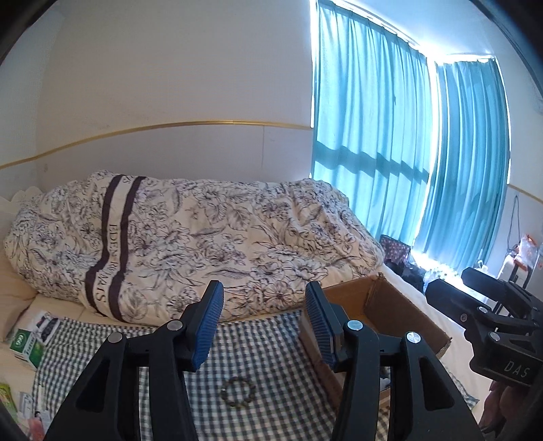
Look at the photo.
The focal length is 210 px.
the point at (283, 272) farther than the point at (143, 299) by = 5.1in
the point at (431, 325) or the point at (366, 223) nearer camera = the point at (431, 325)
the point at (292, 122)–the point at (143, 299) distance = 48.2in
which farther the point at (292, 122) or the point at (350, 220) = the point at (292, 122)
the point at (124, 147) distance from lens = 38.2in
the point at (124, 147) to the point at (366, 223) straight line = 75.9in
line length the point at (283, 272) to the point at (350, 220) = 15.9in
